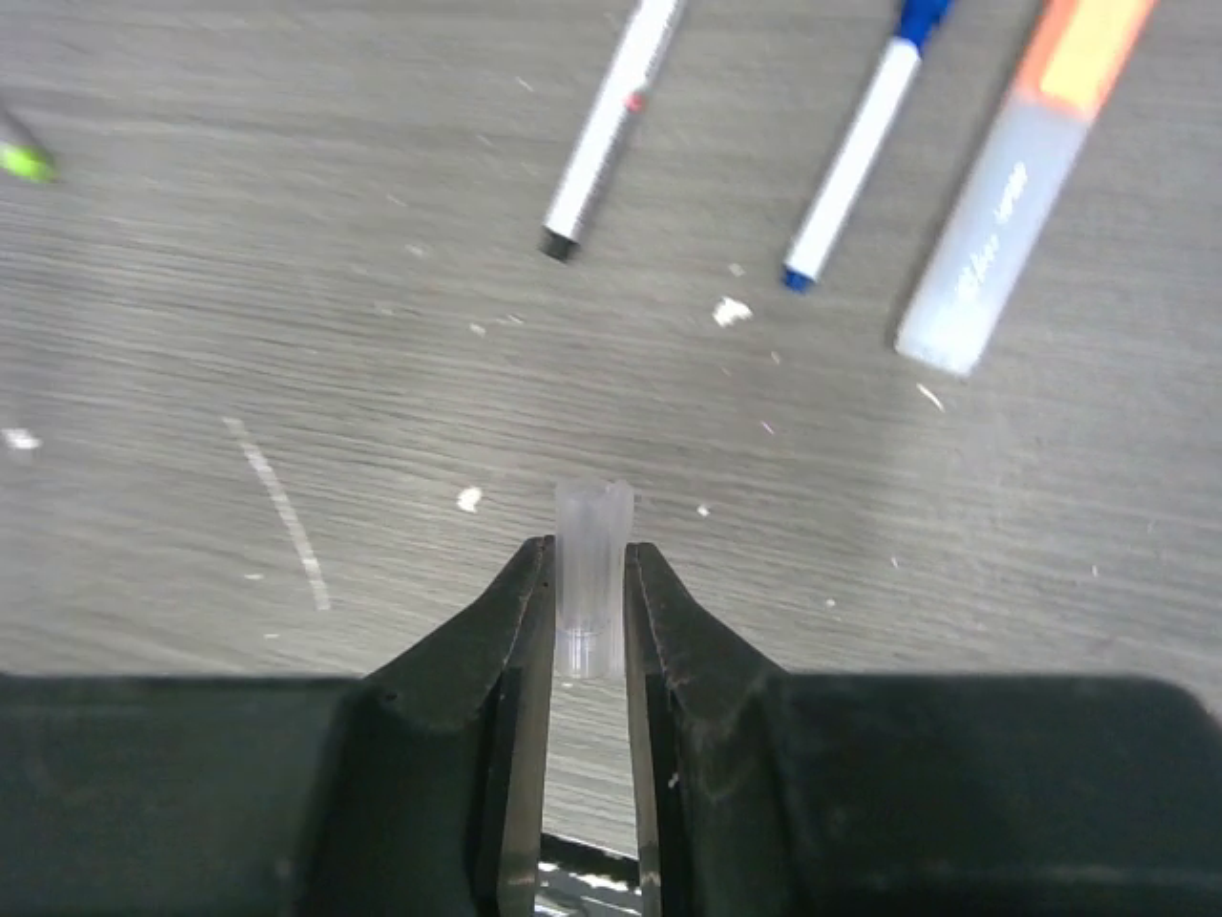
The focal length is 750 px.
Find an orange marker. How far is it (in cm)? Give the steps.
Position in the image: (1075, 58)
Edges: (982, 154), (1058, 191)
Size in the image = sqrt((1058 - 982)**2 + (191 - 154)**2) = 85 px
True size ~ 2.2 cm
Depth = focal length * true size / size in the image = 750 * 2.2 / 85 = 19.4 cm
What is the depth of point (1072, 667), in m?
0.23
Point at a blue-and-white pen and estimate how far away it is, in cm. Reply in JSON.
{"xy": [812, 234], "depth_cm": 21.8}
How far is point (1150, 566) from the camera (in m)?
0.22
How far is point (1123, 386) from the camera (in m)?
0.21
